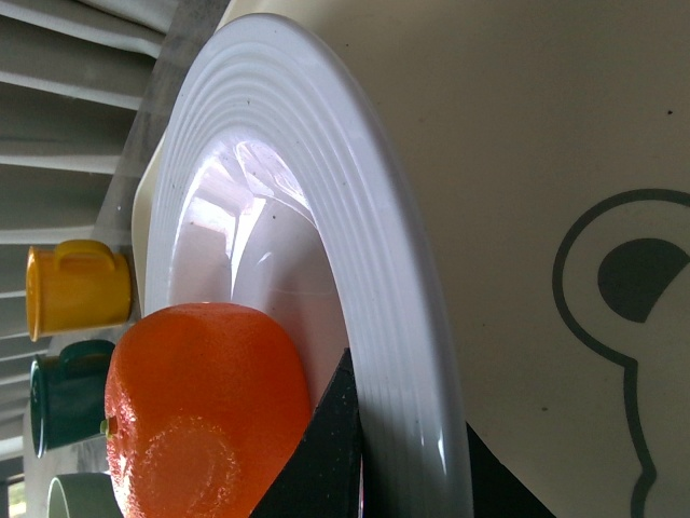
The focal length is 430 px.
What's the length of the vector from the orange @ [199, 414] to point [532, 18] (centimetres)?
Around 12.7 centimetres, point to point.
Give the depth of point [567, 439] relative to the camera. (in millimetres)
94 millimetres, roughly.
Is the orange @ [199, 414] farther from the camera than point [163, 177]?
nope
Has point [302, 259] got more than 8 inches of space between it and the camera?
nope
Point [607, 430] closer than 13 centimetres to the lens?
yep
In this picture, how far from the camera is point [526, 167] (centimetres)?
Roughly 10.1 centimetres.
